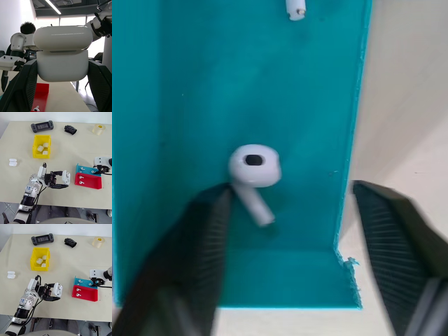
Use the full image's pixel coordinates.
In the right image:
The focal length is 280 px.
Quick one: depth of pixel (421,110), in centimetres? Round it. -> 11 centimetres
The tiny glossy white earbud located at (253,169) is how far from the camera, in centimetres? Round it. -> 10 centimetres
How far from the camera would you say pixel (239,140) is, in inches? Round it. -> 4 inches
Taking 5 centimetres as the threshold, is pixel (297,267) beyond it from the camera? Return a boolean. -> true
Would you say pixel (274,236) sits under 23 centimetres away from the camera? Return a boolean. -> true
